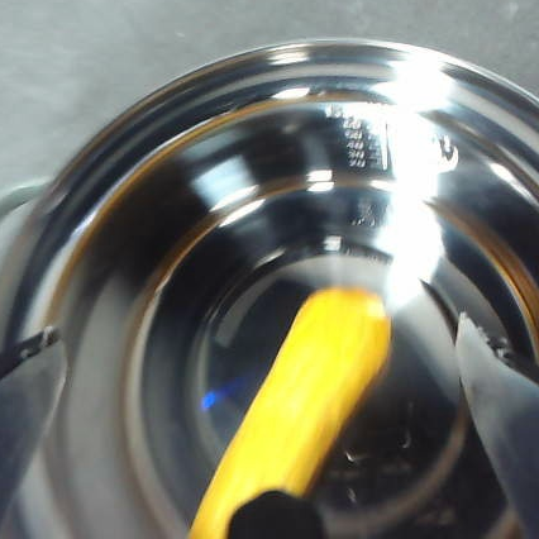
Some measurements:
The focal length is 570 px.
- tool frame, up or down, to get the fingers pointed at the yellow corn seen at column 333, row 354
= down
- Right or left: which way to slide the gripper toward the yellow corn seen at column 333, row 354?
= right
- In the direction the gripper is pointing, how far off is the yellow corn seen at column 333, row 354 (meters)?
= 0.083
